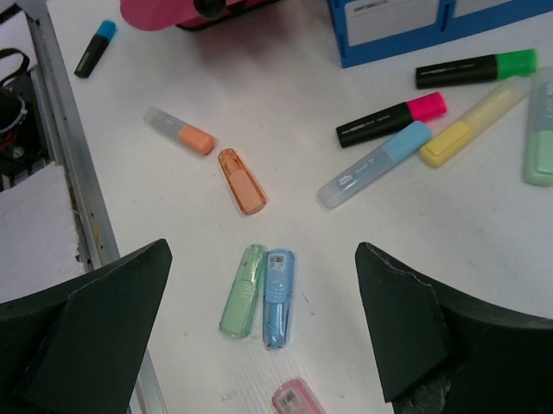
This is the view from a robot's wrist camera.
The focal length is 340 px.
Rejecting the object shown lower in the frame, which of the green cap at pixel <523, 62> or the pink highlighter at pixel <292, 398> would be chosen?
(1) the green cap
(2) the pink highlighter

(1) the green cap

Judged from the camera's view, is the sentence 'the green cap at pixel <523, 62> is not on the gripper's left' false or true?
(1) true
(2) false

(1) true

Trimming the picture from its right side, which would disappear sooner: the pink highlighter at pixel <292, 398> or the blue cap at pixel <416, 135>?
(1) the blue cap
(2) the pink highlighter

(1) the blue cap

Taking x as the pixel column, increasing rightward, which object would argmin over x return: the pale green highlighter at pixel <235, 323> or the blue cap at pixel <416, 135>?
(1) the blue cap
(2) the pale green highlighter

(2) the pale green highlighter

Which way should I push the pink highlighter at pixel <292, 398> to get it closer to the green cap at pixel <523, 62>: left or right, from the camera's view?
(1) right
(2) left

(1) right

